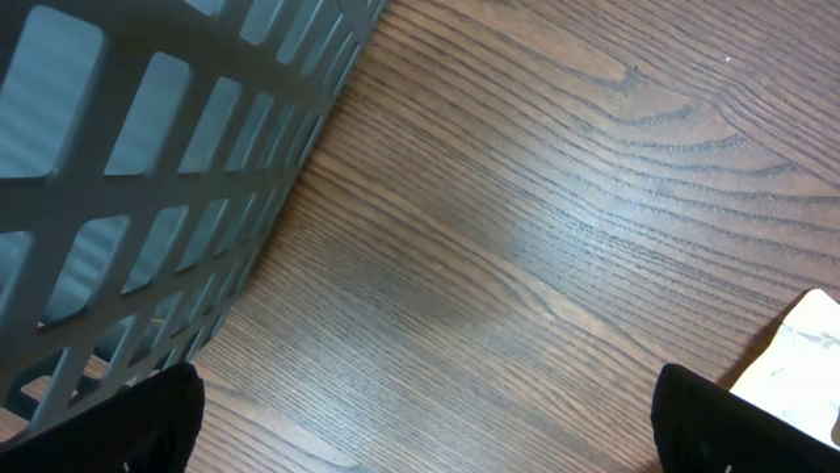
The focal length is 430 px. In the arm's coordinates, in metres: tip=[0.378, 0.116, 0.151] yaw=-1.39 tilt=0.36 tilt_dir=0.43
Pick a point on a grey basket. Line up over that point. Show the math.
Grey basket: at (214, 132)
Going straight down, the gripper lands at: (445, 266)
Gap right in the image ≈ -0.060 m
Gap up in the image ≈ 0.060 m
Image right, in the arm's axes = (cos(yaw), sin(yaw)) = (cos(-1.39), sin(-1.39)) = (0.180, -0.984)
Image up, in the arm's axes = (-sin(yaw), cos(yaw)) = (0.984, 0.180)
Move = gap right × image right + gap up × image up = -0.060 × (0.180, -0.984) + 0.060 × (0.984, 0.180) = (0.048, 0.070) m
New position = tip + move = (0.378, 0.116) + (0.048, 0.070) = (0.426, 0.186) m
Distance to move = √(0.048² + 0.070²) = 0.085 m
Already lined up (within 0.02 m)? 0.085 ≥ 0.02, so no
